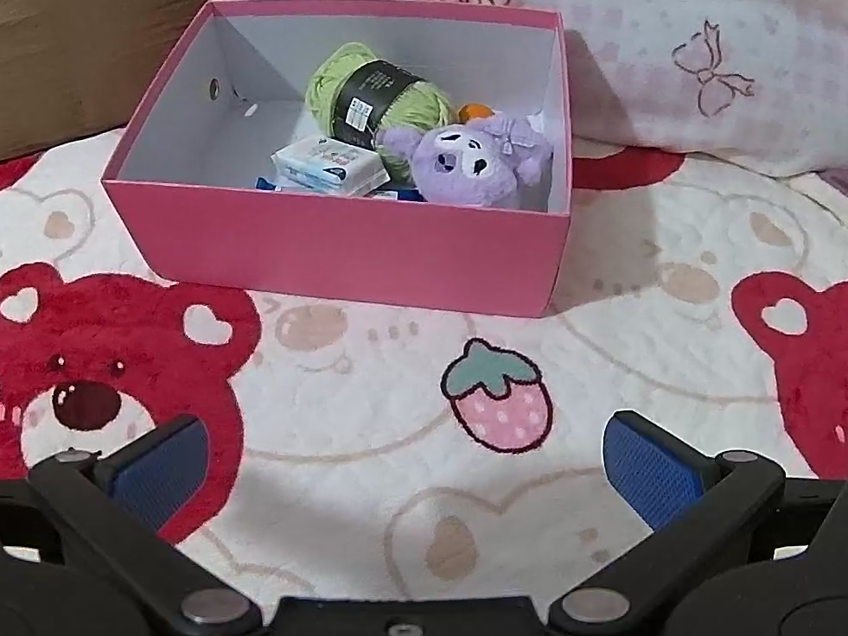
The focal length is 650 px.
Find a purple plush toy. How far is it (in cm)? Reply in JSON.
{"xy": [462, 165], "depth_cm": 41.0}
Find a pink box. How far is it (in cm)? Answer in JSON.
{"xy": [222, 103], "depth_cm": 53.1}
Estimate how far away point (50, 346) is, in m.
0.426
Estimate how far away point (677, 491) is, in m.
0.100
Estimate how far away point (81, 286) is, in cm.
45.6
